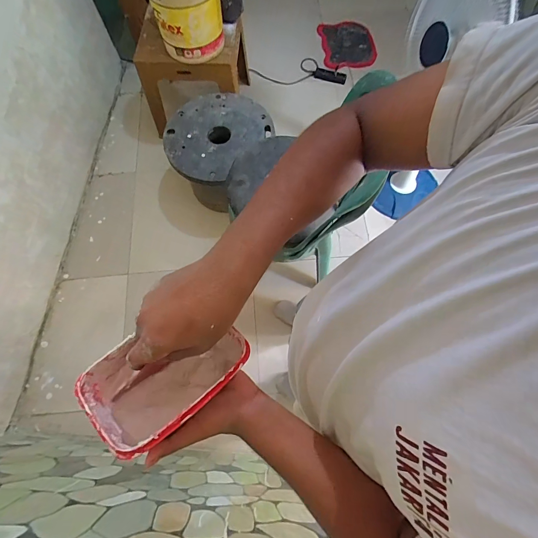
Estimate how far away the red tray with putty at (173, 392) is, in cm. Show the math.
Opposite edges: (98, 435), (236, 329)
Actual span ~ 18.8 cm
Apparent span = sqrt((236 - 98)**2 + (435 - 329)**2) = 174 px
Focal length ~ 330 px
Distance from the camera = focal length * actual span / apparent span = 330 * 18.8 / 174 = 35.7 cm
